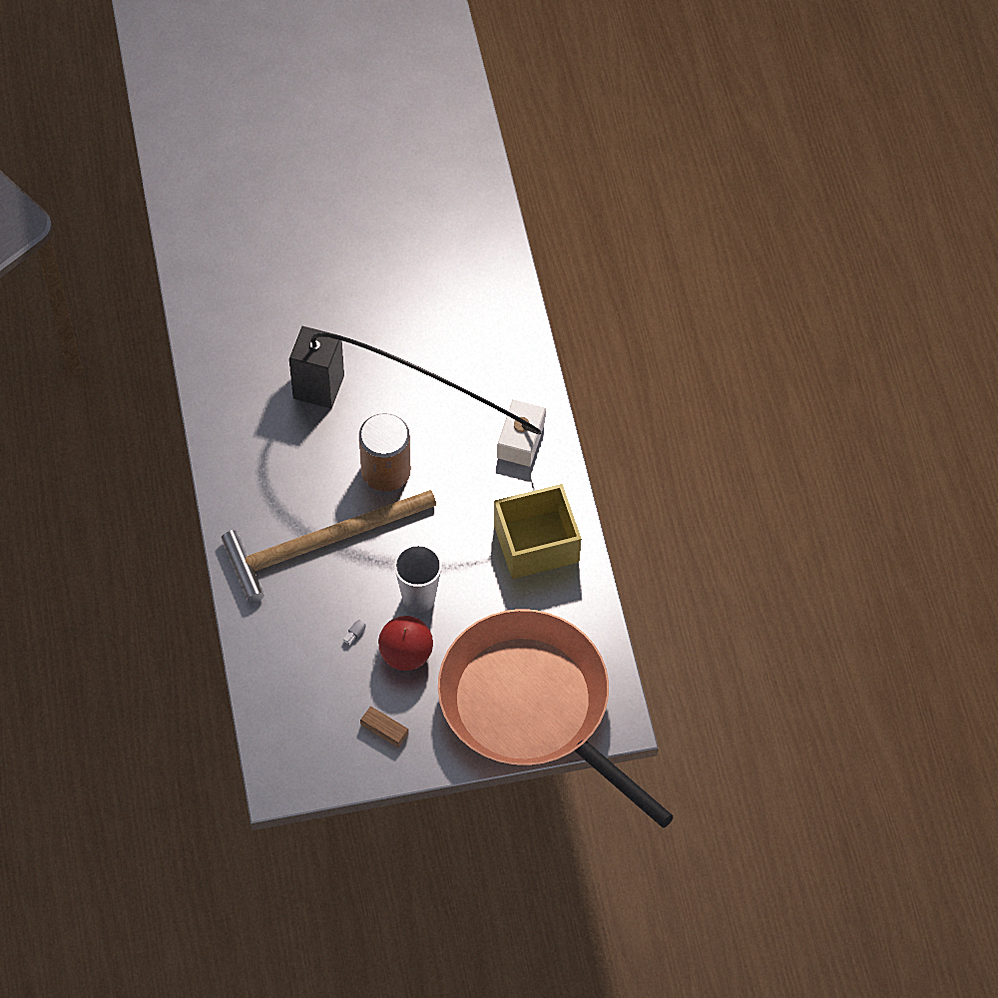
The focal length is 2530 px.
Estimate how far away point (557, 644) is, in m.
3.61
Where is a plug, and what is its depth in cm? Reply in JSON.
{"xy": [354, 632], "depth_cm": 361.3}
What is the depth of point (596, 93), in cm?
506.3
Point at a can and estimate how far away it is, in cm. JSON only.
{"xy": [384, 452], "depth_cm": 364.4}
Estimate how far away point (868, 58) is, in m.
5.12
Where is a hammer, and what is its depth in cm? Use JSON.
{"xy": [313, 541], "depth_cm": 367.0}
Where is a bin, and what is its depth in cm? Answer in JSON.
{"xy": [537, 531], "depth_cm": 370.7}
